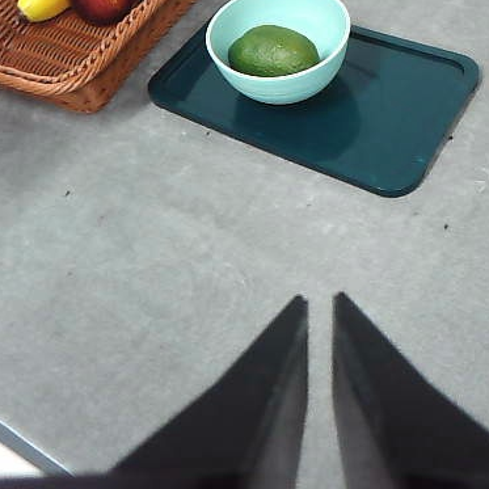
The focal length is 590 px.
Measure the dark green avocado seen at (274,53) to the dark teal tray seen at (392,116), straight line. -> I get 11.1 cm.
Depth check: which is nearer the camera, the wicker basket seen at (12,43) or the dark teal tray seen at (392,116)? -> The dark teal tray, by the look of it.
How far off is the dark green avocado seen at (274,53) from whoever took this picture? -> That's 48.1 cm.
